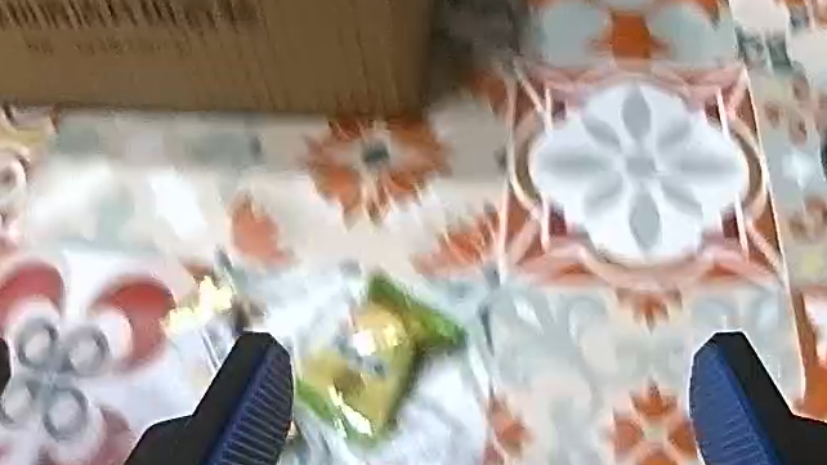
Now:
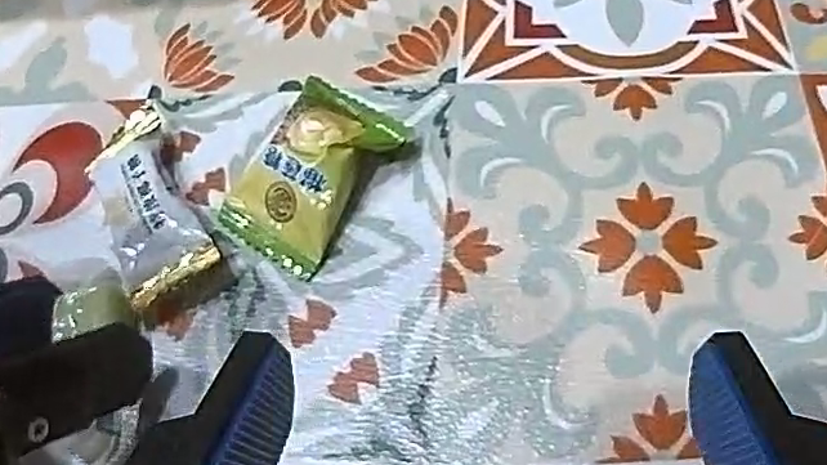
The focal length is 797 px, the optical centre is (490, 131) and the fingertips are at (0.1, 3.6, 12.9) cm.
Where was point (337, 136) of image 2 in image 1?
[397, 330]
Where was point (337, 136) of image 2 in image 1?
[397, 330]
